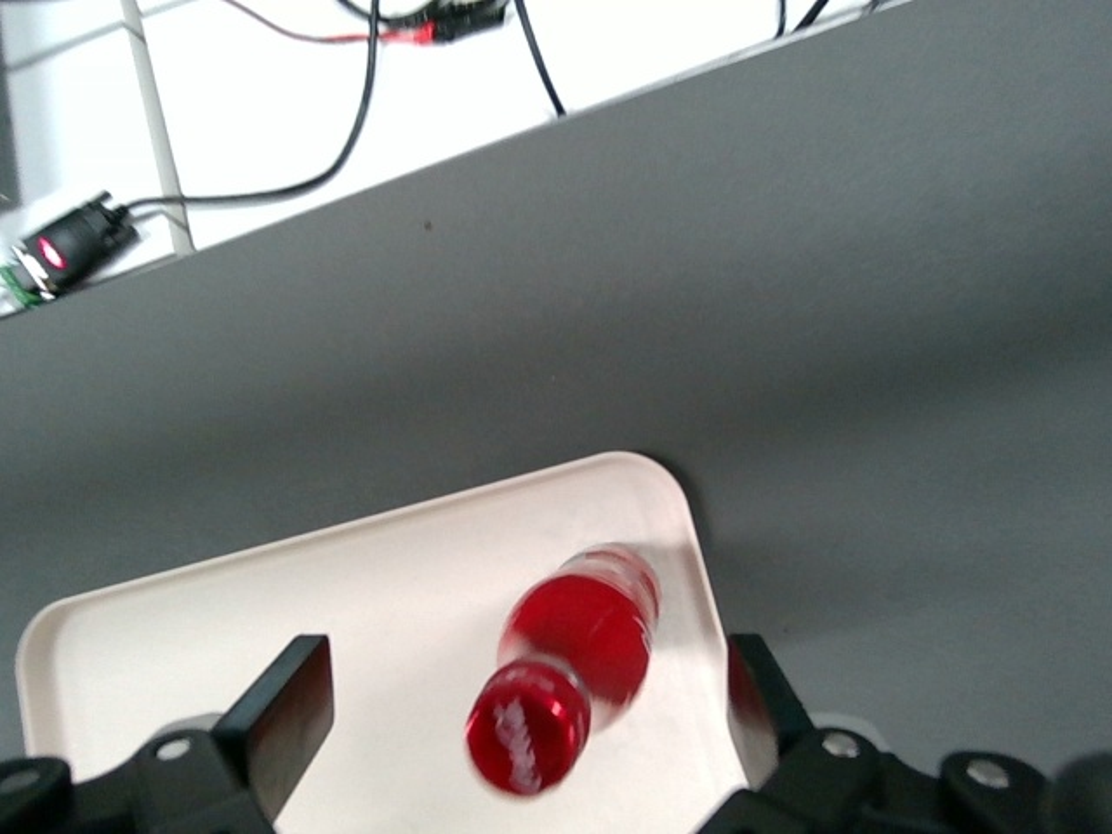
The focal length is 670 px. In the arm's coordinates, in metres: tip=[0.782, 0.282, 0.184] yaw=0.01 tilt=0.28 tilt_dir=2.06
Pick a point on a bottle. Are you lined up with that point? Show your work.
Bottle: pixel (577, 635)
Spot straight below the gripper: (556, 610)
Error right in the picture ≈ 0.008 m
Error up in the picture ≈ -0.006 m
Picture right, in the arm's axes = (cos(yaw), sin(yaw)) = (cos(0.01), sin(0.01)) = (1.000, 0.010)
Picture up, in the arm's axes = (-sin(yaw), cos(yaw)) = (-0.010, 1.000)
Move = error right × picture right + error up × picture up = 0.008 × (1.000, 0.010) + (-0.006) × (-0.010, 1.000) = (0.008, -0.006) m
Target = tip + move = (0.782, 0.282) + (0.008, -0.006) = (0.790, 0.276) m
Distance to move = √(0.008² + (-0.006)²) = 0.010 m
Lined up (within 0.02 m)? 0.010 < 0.02, so yes
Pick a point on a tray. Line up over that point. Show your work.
Tray: pixel (410, 589)
Spot straight below the gripper: (556, 610)
Error right in the picture ≈ -0.094 m
Error up in the picture ≈ -0.010 m, after correcting for the viewing angle (in raw pixels, the point is above the landing spot)
Picture right, in the arm's axes = (cos(yaw), sin(yaw)) = (cos(0.01), sin(0.01)) = (1.000, 0.010)
Picture up, in the arm's axes = (-sin(yaw), cos(yaw)) = (-0.010, 1.000)
Move = error right × picture right + error up × picture up = -0.094 × (1.000, 0.010) + (-0.010) × (-0.010, 1.000) = (-0.094, -0.011) m
Target = tip + move = (0.782, 0.282) + (-0.094, -0.011) = (0.688, 0.271) m
Distance to move = √((-0.094)² + (-0.011)²) = 0.095 m
Lined up already (within 0.02 m)? 0.095 ≥ 0.02, so no
